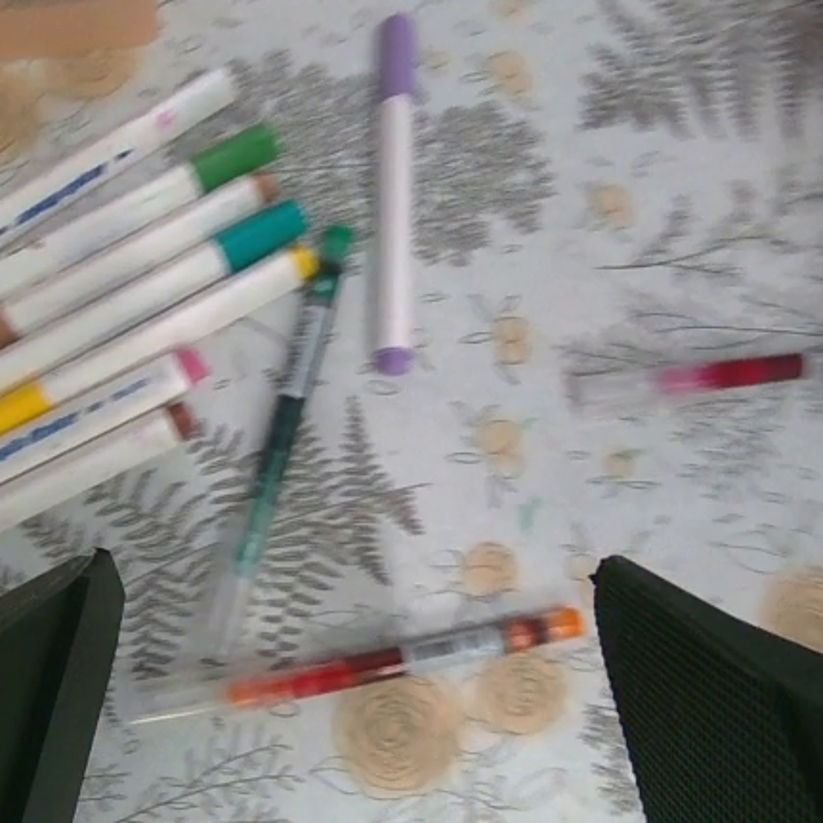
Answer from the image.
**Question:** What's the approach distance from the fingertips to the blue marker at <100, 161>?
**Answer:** 15.4 centimetres

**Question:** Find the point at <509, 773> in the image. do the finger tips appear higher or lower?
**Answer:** higher

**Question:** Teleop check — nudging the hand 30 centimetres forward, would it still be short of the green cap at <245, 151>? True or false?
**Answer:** false

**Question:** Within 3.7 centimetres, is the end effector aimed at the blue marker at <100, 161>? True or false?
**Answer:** false

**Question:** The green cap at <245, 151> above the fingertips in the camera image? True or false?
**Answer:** true

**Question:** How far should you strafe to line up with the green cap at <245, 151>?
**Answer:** left by 3.6 centimetres

